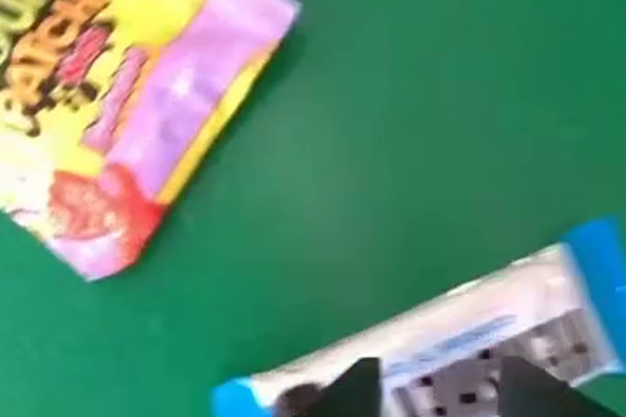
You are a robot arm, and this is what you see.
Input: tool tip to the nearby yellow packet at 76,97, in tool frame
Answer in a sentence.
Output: Seen from the gripper's frame, the fingertips reach the nearby yellow packet at 76,97 by moving 83 millimeters left, 52 millimeters up and 39 millimeters forward.
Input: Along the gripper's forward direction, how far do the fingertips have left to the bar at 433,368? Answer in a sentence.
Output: The gripper's remaining advance to be level with the bar at 433,368 is 10 millimeters.
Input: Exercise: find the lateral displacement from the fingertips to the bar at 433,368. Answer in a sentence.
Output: The side offset from the fingertips to the bar at 433,368 works out to 2 millimeters left.
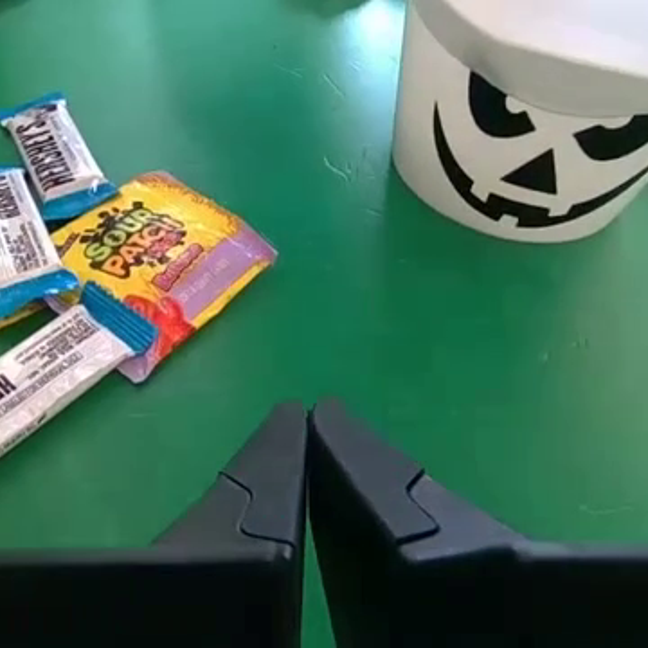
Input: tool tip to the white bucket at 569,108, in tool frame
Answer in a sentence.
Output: Seen from the gripper's frame, the fingertips reach the white bucket at 569,108 by moving 93 millimeters right, 56 millimeters up and 112 millimeters forward.
